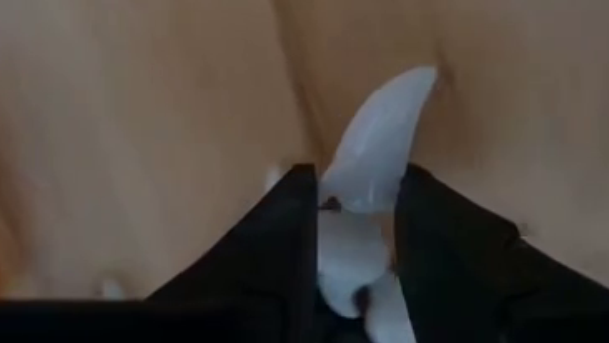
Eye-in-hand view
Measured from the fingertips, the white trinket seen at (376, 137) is 1.2 centimeters away.
